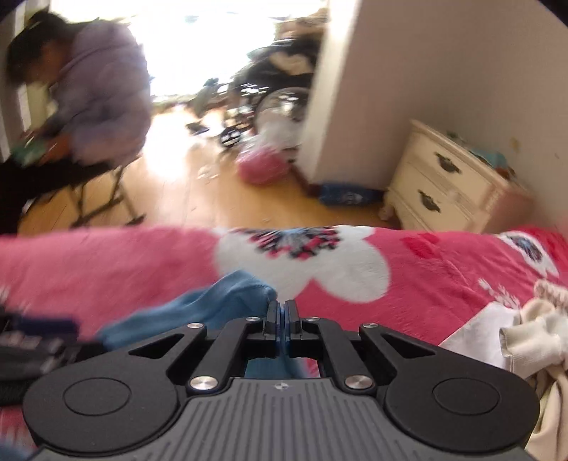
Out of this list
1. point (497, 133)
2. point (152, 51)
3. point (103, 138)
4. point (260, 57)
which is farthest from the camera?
point (152, 51)

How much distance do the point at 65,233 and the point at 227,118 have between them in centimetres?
154.7

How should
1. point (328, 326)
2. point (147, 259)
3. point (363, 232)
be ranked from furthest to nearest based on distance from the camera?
point (363, 232) → point (147, 259) → point (328, 326)

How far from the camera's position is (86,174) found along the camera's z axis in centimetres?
60.7

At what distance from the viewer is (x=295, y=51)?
45.05 inches

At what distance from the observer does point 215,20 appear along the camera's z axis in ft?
5.85

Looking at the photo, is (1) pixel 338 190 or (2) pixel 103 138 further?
(1) pixel 338 190

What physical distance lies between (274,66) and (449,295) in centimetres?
141.4

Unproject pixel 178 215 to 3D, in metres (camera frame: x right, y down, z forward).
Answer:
(-0.429, -0.115, 1.050)

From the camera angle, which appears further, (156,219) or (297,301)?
(156,219)

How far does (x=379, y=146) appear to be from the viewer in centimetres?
116.9

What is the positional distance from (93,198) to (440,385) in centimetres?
135.1

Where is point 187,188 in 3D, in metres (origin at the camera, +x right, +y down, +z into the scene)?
(-0.452, -0.261, 1.211)

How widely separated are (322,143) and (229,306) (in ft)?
3.74

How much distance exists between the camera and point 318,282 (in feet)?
0.77

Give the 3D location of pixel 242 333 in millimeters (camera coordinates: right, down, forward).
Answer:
(-12, 29, 80)

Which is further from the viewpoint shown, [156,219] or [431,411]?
[156,219]

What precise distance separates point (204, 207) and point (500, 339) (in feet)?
3.64

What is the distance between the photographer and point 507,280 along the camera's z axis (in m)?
0.30

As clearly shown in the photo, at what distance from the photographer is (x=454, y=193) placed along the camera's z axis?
2.679 feet

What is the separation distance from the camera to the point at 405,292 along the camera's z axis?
246mm

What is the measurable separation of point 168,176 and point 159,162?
0.19m

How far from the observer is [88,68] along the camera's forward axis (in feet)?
1.46
